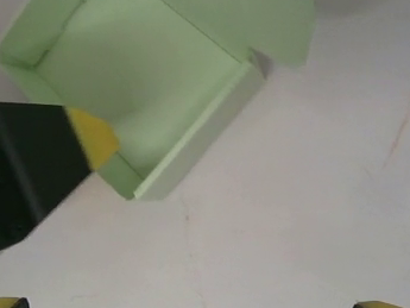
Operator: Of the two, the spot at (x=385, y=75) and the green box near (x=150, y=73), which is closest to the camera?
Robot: The spot at (x=385, y=75) is closer.
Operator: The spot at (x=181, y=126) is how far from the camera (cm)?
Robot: The spot at (x=181, y=126) sits about 30.6 cm away.
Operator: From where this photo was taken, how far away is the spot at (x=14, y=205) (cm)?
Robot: Maybe 20.8 cm.
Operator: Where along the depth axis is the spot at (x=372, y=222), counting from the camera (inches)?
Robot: The depth is 10.4 in.
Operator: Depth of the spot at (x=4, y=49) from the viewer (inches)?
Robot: It's about 13.2 in away.
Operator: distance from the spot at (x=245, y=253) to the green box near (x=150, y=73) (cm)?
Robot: Approximately 13.5 cm.
